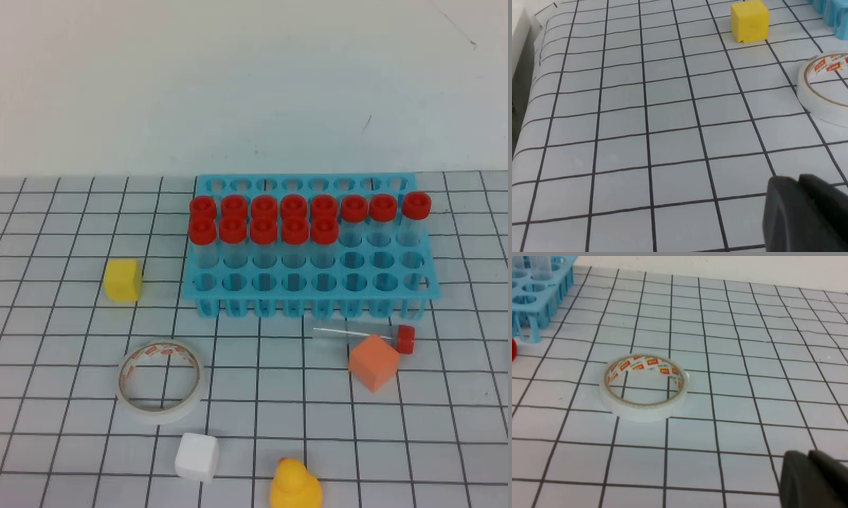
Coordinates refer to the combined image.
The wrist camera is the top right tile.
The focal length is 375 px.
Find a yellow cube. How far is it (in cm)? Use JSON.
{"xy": [749, 20], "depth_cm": 44.0}
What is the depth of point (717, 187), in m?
0.300
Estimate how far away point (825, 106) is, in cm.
34.3
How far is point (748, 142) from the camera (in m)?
0.332
